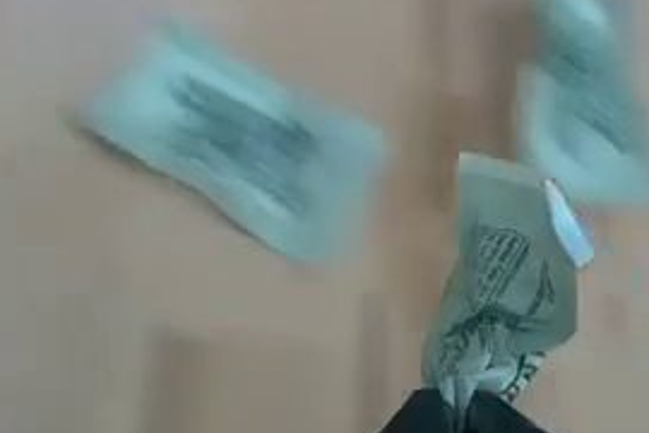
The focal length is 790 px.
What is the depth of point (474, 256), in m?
0.117
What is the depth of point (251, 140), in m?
0.169
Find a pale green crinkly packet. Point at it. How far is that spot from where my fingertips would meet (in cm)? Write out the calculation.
Where the fingertips would meet: pixel (475, 432), depth ≈ 10.9 cm
Pale green crinkly packet: pixel (275, 155), depth ≈ 16.9 cm
Ahead = object depth − fingertip depth = 16.9 − 10.9 = 6.0 cm
Right of the fingertips ≈ -3.7 cm
Down from the fingertips ≈ -4.9 cm
Total distance = √(ahead² + right² + down²) = √(6.0² + (-3.7)² + (-4.9)²) = 8.6 cm
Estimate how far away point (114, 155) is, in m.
0.163
